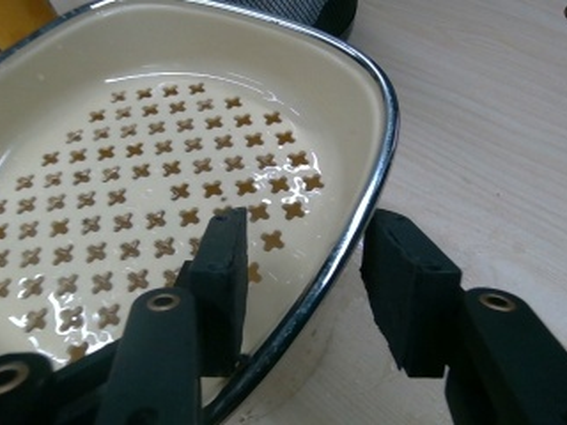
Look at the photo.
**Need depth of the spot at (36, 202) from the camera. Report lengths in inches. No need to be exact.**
5 in

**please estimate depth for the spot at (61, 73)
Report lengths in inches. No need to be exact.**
6 in

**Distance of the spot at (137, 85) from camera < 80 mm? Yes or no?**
no

